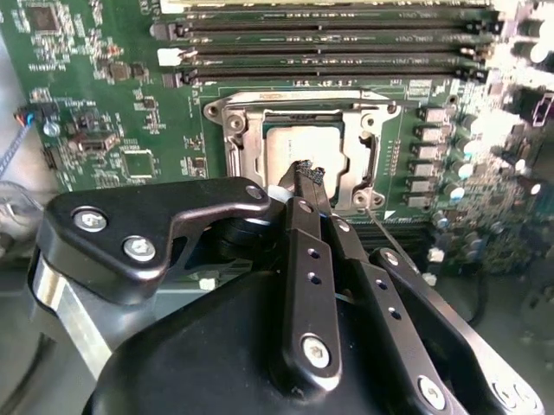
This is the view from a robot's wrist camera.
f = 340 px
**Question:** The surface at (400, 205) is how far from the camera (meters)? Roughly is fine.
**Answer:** 0.21 meters

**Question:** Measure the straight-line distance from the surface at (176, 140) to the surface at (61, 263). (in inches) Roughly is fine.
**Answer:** 5 inches

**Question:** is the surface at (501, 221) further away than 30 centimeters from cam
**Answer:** No

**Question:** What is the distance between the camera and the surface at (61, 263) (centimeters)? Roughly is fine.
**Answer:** 7 centimeters

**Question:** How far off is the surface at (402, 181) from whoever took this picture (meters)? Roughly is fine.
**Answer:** 0.20 meters

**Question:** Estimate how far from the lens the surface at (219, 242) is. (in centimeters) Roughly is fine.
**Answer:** 11 centimeters

